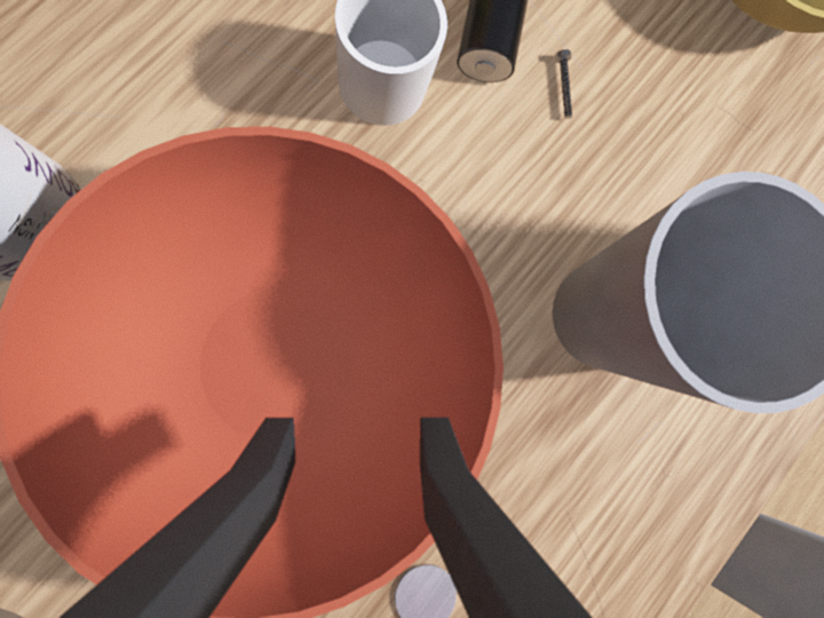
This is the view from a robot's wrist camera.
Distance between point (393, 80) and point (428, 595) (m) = 0.207
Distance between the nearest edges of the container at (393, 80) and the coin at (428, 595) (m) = 0.192
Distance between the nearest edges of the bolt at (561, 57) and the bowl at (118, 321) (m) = 0.101
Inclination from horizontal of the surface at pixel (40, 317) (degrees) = 73
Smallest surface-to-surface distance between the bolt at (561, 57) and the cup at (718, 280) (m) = 0.067
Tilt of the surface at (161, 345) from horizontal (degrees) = 36
